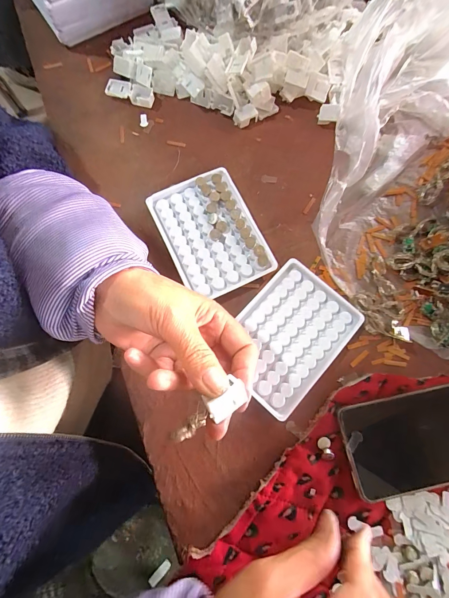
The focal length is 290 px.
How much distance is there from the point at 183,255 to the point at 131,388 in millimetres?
140

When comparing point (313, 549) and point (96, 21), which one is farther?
point (96, 21)

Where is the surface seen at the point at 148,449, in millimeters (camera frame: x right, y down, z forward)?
(-69, 137, 265)

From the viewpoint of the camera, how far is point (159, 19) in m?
0.364

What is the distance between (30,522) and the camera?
19.2 centimetres

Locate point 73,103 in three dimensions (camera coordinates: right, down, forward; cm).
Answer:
(-18.6, -24.0, 35.7)

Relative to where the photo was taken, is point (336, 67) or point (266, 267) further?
point (336, 67)

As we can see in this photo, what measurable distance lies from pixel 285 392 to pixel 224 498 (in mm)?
107

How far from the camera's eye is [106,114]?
13.94 inches

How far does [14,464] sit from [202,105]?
402 mm

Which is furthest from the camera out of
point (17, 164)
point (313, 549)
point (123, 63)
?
point (123, 63)

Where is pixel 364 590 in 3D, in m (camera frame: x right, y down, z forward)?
(0.083, 0.174, 0.173)

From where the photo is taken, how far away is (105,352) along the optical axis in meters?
0.430

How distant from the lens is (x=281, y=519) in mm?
250

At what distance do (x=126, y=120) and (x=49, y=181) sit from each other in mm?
155

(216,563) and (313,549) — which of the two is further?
(216,563)

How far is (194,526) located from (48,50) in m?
0.570

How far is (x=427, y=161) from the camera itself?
13.66 inches

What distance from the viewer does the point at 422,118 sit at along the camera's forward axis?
339 millimetres

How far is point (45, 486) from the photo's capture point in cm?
21.1

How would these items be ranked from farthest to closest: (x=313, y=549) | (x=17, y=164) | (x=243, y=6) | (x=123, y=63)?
(x=123, y=63)
(x=243, y=6)
(x=17, y=164)
(x=313, y=549)

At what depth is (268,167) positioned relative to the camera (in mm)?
338

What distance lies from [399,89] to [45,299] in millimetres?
383
